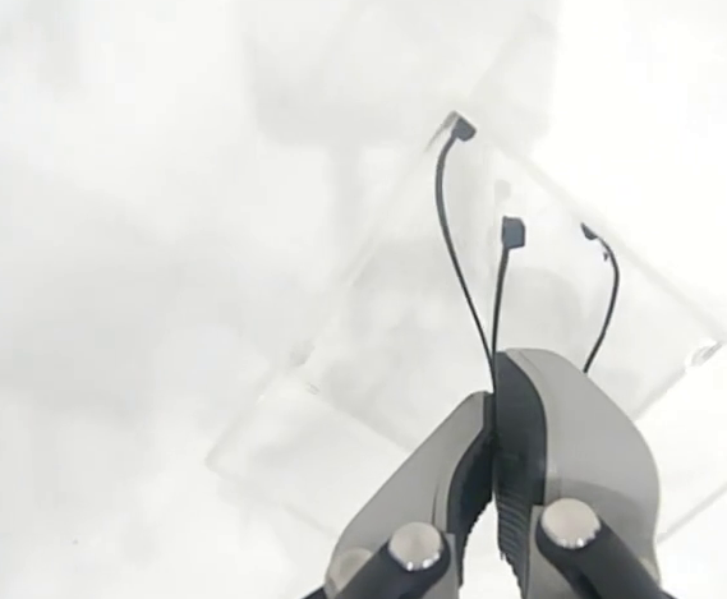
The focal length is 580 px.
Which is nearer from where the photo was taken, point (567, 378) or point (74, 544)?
point (567, 378)

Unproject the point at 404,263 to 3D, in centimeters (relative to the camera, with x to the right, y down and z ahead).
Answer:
(1.2, -0.8, 14.8)

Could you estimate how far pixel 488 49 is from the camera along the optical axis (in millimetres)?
128

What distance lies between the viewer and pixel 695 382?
0.137 m

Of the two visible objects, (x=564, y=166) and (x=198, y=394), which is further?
(x=198, y=394)

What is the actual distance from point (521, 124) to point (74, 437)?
0.159 m

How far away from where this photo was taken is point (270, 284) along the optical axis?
159mm

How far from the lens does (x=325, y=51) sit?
0.138 metres

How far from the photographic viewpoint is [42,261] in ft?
0.567

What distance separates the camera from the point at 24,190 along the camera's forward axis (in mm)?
167

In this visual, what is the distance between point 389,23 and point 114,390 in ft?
0.410

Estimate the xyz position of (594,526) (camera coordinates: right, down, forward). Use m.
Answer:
(0.034, 0.033, 0.075)

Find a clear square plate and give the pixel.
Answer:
(722, 415)

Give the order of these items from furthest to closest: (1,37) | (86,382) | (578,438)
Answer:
(86,382), (1,37), (578,438)

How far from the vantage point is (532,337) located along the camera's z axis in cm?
14.5

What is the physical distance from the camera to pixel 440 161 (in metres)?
0.138

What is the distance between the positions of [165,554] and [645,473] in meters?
0.173

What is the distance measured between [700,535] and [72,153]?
0.200 metres
